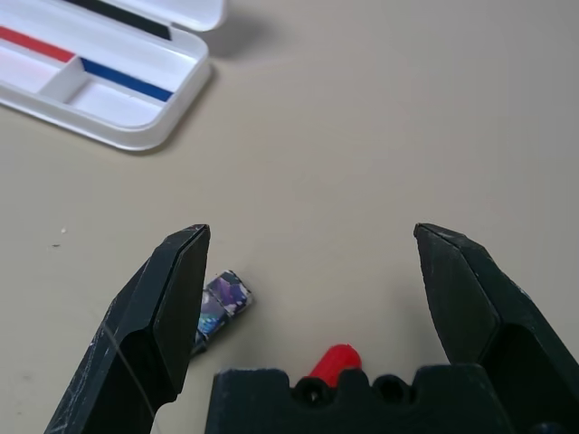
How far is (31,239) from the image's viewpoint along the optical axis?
0.530 ft

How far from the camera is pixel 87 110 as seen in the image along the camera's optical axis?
0.651ft

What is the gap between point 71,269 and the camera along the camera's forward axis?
0.158 metres

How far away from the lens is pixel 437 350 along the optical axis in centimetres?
16.8

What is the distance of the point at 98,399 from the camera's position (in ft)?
0.206

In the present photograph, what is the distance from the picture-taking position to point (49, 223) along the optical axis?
16.6 cm

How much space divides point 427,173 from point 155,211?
0.159 m

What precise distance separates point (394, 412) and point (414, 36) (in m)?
0.301

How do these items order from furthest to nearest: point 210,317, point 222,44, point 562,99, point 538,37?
point 538,37 > point 562,99 > point 222,44 > point 210,317

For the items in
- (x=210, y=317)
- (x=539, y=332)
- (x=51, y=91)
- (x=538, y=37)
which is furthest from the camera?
(x=538, y=37)

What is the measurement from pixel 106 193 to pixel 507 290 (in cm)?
17.3

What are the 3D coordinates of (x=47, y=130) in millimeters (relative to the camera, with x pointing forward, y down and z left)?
(189, -46, 126)

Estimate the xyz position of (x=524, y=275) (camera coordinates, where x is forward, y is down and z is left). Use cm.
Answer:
(19.6, 3.2, -13.3)

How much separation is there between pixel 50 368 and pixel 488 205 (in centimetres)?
23.8

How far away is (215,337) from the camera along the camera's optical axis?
0.153m

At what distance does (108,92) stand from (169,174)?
0.069 meters

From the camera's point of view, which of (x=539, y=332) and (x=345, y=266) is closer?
(x=539, y=332)

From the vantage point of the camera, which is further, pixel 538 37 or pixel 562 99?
pixel 538 37

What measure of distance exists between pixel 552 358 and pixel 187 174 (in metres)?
0.167

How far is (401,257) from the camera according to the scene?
0.617 feet

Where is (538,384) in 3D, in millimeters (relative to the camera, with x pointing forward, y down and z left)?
(70, 33, -51)

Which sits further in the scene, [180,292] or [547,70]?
[547,70]

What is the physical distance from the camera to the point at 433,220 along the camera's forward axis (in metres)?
0.203
